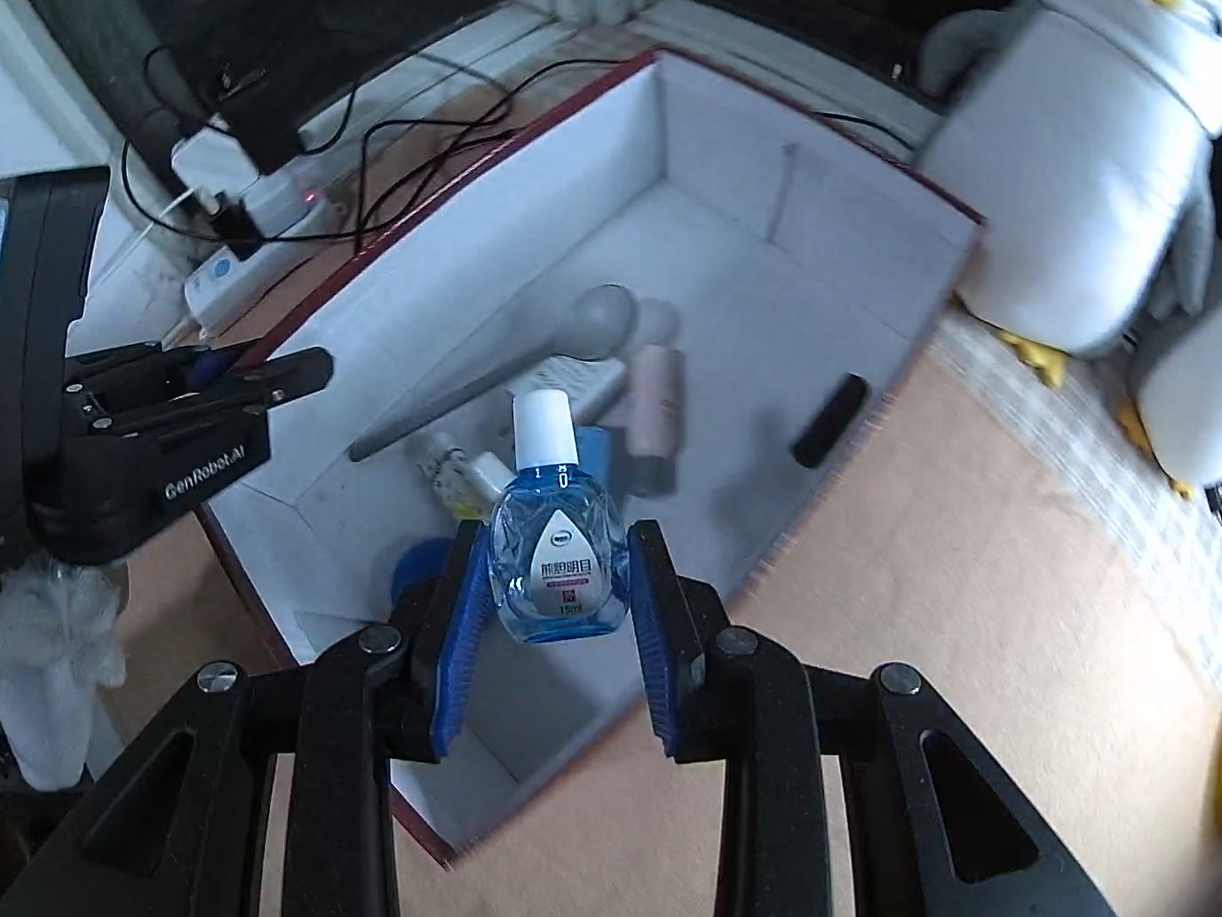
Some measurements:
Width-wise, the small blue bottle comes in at 0.028m.
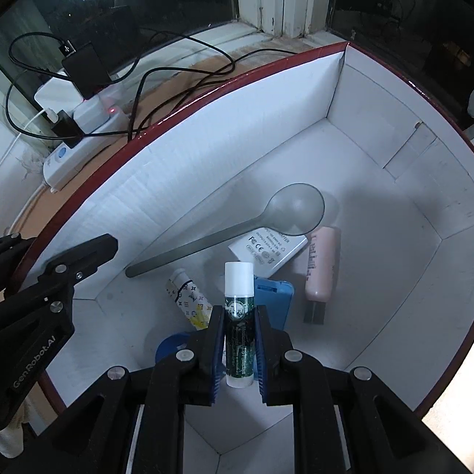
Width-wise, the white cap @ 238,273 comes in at 0.015m.
